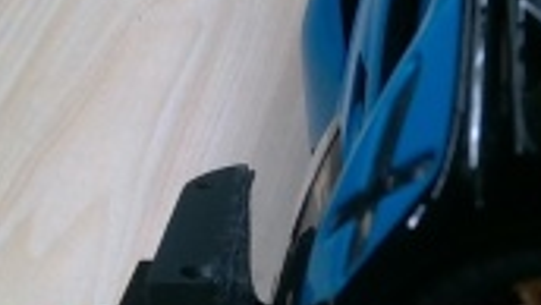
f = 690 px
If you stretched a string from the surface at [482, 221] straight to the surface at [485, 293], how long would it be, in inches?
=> Approx. 0.3 in
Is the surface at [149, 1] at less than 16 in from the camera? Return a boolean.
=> True
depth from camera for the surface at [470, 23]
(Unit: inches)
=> Approx. 2.4 in
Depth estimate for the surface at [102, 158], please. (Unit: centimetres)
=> Approx. 22.0 cm
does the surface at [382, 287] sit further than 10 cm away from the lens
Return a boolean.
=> False
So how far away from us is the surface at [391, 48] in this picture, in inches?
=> Approx. 3.0 in
